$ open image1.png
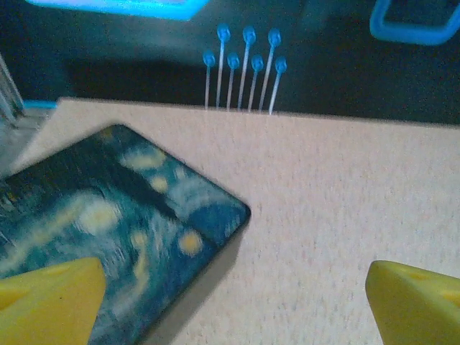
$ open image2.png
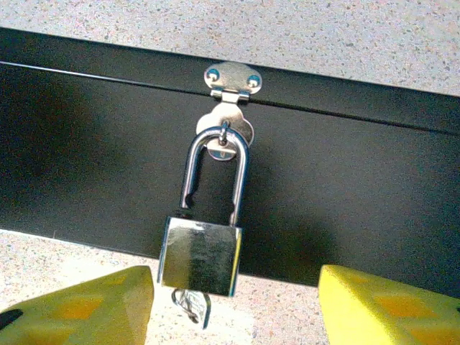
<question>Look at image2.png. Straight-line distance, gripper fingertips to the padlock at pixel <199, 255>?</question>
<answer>1.6 cm</answer>
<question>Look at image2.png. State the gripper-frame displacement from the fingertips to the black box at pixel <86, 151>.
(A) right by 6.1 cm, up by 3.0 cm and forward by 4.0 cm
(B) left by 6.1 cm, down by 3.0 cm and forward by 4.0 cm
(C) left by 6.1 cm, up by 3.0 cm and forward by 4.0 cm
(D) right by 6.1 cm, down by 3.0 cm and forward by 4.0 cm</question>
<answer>C</answer>
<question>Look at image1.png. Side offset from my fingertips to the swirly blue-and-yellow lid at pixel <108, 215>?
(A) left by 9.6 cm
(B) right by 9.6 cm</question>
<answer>A</answer>
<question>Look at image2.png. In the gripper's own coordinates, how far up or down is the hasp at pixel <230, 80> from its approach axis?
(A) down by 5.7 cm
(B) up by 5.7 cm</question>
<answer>B</answer>
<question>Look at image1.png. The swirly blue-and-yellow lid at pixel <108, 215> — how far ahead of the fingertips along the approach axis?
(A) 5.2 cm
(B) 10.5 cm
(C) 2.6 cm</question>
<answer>B</answer>
